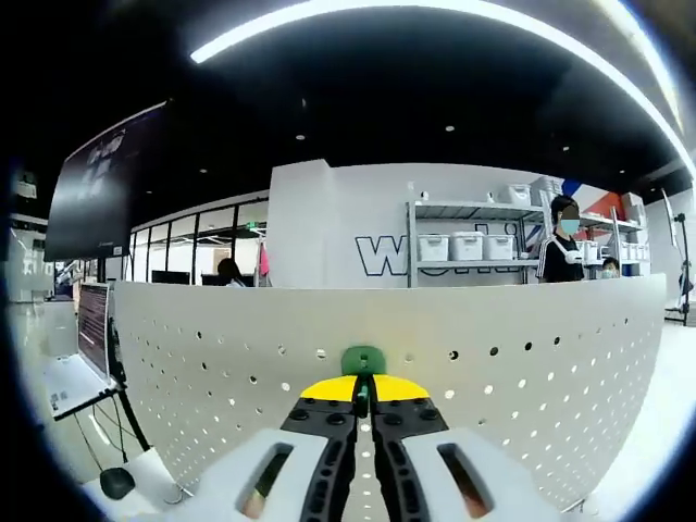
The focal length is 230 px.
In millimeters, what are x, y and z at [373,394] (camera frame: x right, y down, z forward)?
(5, 55, 89)

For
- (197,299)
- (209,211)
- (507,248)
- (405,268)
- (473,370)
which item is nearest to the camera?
(473,370)

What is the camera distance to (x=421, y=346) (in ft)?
0.381

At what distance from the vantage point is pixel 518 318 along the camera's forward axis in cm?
10.9

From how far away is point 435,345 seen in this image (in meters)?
0.115

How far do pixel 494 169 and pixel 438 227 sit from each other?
1176 mm

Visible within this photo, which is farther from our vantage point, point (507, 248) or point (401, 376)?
point (507, 248)

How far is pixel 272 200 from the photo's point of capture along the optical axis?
8.627 ft

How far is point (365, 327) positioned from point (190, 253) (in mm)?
4684

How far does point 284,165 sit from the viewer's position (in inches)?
105.20

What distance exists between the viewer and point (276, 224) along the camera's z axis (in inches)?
102.16

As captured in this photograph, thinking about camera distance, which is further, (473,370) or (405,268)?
(405,268)

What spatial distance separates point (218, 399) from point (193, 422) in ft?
0.226

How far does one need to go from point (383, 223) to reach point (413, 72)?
170.8cm

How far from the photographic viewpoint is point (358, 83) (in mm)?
1676

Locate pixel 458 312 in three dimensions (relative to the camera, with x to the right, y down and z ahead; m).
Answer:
(0.052, 0.024, 0.114)

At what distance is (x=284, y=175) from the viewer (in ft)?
8.694

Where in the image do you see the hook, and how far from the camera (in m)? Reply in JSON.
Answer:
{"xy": [363, 359], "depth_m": 0.119}
